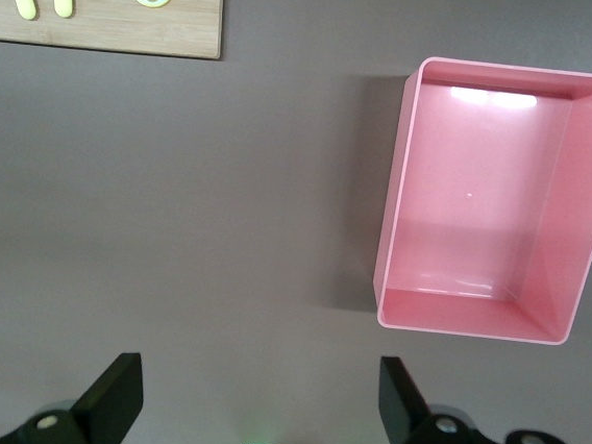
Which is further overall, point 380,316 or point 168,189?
point 168,189

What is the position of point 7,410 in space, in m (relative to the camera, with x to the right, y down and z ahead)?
(-0.488, 0.318, 0.674)

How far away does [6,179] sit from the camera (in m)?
0.571

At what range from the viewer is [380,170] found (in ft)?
1.825

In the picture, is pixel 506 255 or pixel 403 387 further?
pixel 506 255

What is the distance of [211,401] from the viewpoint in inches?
25.96

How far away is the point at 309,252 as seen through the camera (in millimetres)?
589

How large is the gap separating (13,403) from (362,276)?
0.621 m

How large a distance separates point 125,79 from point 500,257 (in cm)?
57.9

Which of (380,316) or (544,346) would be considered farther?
(544,346)

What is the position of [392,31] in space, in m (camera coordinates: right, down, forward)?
(0.123, -0.243, 0.510)

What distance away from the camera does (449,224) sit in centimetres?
57.1

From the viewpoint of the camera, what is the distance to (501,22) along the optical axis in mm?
504

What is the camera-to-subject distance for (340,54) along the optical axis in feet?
1.701

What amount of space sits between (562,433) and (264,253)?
565 mm

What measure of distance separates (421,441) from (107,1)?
58.2 cm

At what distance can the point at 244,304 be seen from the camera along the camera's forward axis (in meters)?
0.613
